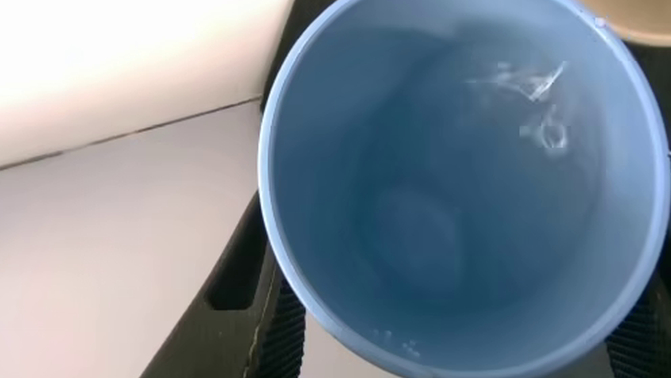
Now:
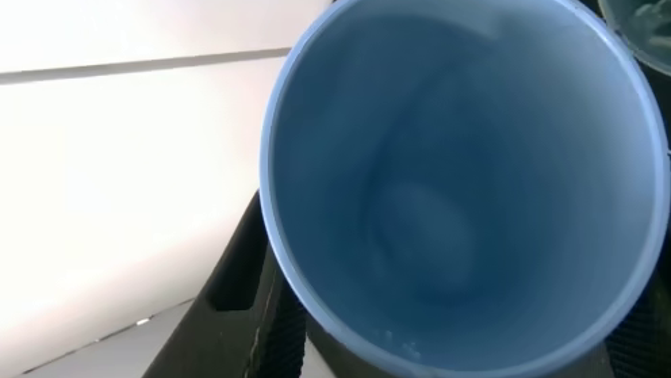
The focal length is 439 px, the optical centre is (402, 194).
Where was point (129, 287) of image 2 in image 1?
[45, 78]
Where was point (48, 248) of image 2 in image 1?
out of view
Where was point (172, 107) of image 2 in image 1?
out of view
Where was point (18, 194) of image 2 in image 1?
out of view
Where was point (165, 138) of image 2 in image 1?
out of view
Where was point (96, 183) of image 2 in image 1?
out of view
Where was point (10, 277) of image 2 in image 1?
out of view
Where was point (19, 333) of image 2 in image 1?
out of view
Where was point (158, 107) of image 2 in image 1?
out of view
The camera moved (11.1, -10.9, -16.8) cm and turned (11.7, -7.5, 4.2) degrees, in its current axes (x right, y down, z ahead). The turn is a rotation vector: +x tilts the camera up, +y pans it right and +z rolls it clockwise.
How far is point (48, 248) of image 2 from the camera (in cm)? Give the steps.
In image 1: out of view, so can't triangulate
Estimated depth: about 39.9 cm
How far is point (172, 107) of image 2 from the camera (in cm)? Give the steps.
In image 1: out of view, so can't triangulate
Estimated depth: about 36.1 cm
